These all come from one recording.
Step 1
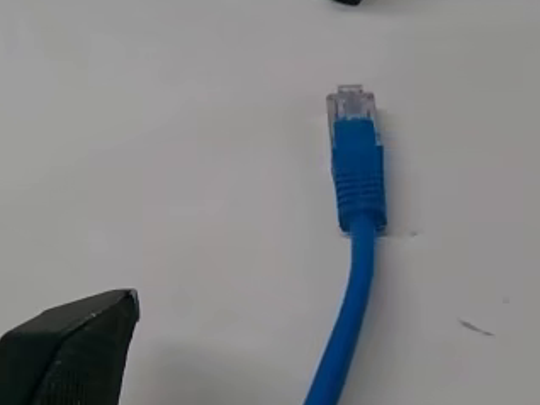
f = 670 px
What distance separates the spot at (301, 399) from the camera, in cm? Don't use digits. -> Eleven centimetres
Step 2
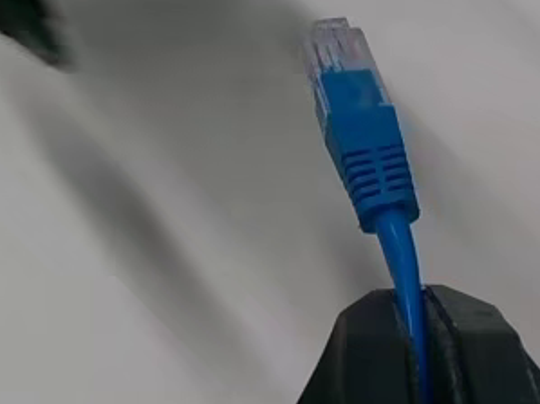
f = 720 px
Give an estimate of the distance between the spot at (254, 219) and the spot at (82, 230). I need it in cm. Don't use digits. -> Four centimetres
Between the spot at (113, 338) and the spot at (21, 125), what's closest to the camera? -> The spot at (113, 338)
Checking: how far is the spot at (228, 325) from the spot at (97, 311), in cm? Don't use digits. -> Three centimetres
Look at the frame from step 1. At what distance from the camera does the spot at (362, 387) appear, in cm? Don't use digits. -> Eleven centimetres
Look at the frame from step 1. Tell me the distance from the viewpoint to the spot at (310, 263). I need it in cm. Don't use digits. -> Thirteen centimetres
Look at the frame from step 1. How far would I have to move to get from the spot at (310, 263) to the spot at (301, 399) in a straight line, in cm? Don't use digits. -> Three centimetres
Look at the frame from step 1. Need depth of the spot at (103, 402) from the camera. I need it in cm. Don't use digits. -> Eight centimetres
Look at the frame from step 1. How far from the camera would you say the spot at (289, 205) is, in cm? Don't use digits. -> Fourteen centimetres
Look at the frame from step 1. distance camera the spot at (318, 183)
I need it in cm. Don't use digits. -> Fifteen centimetres
